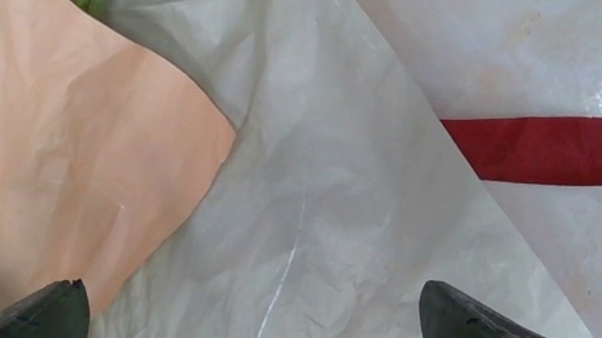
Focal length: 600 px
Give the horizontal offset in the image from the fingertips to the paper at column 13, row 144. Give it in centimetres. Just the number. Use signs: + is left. 10.8
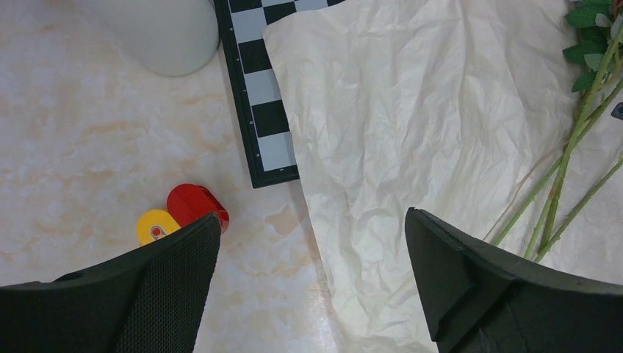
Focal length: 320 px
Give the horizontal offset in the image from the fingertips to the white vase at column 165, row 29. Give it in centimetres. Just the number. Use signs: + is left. 13.3
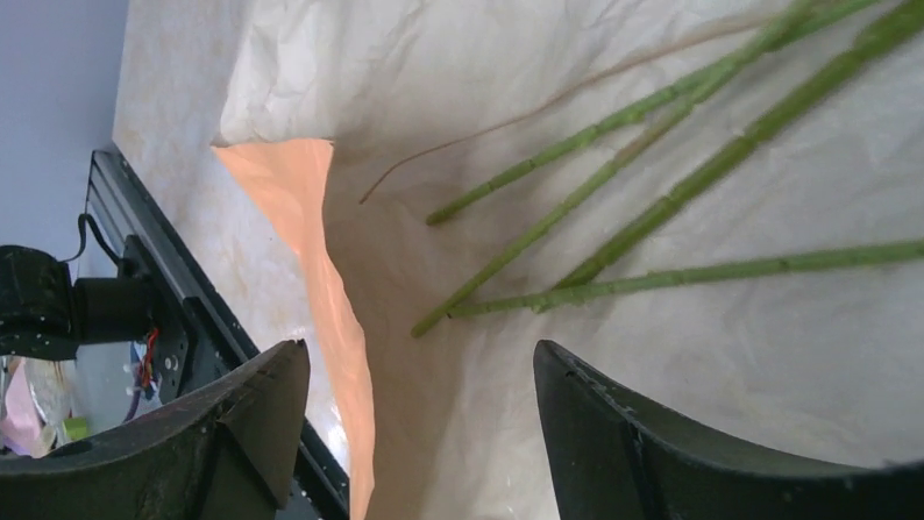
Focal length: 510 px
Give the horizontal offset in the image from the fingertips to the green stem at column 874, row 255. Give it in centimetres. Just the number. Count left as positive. -11.6
